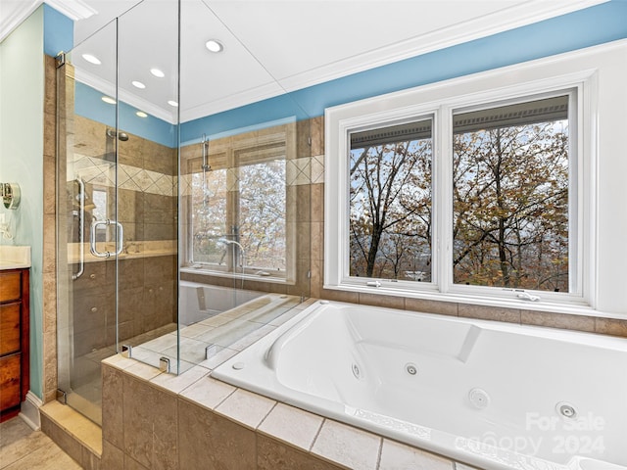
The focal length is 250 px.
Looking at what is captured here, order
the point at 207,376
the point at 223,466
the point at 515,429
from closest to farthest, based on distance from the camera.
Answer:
1. the point at 223,466
2. the point at 207,376
3. the point at 515,429

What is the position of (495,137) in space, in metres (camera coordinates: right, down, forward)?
(1.23, -0.66, 1.73)

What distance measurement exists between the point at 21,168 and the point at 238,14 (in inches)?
66.4

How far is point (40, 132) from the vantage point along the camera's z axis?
1504mm

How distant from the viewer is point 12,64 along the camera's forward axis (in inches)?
65.6

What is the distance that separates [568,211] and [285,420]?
193cm

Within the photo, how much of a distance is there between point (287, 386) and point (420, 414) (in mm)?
849

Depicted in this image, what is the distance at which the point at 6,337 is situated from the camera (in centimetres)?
149

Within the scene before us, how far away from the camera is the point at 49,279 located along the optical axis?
59.9 inches

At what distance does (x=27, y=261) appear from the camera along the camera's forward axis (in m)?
1.57

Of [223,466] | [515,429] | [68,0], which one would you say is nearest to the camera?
[223,466]

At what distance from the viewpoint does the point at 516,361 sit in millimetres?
1343

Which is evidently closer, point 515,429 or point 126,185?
point 515,429

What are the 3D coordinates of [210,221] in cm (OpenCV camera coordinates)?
(-68, -9, 168)

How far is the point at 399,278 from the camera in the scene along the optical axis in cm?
197

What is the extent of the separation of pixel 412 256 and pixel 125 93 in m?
2.18

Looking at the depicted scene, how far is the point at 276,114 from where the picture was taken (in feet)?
6.57

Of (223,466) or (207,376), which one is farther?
(207,376)

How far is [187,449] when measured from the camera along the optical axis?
0.88 m

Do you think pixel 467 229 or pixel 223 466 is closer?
pixel 223 466

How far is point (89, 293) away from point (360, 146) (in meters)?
2.14

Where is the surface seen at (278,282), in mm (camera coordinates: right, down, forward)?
(-269, 368, 1970)

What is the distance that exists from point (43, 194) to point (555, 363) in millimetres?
2954
